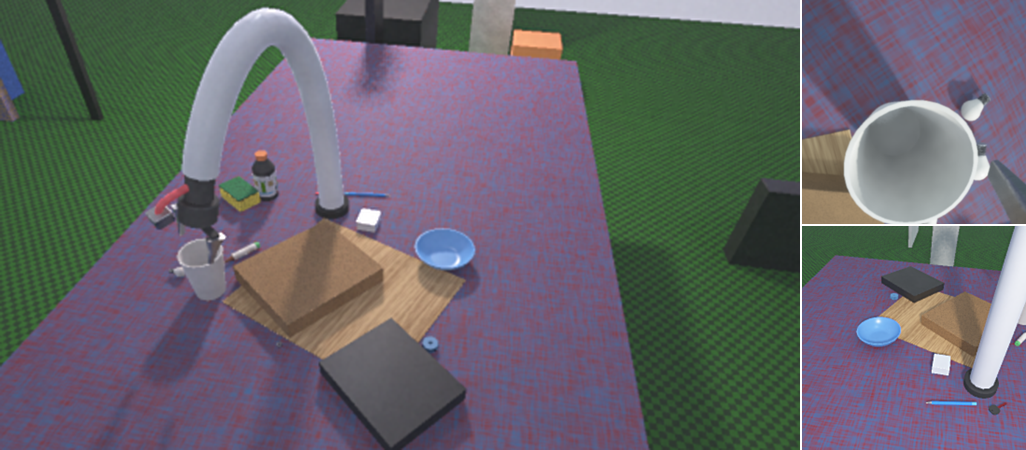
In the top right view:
| the bulb at 974,107 or point 965,202 nearer camera | the bulb at 974,107 |
| point 986,70 to the cup at 910,162 dist | 0.14 metres |
| the cup at 910,162 depth value | 0.23 metres |
| closer to viewer point 856,34 vs point 1019,65 | point 856,34 |
| depth at point 1018,171 | 0.29 metres |
| point 900,207 distance from lens | 0.16 metres |
| point 826,215 camera range | 0.20 metres |
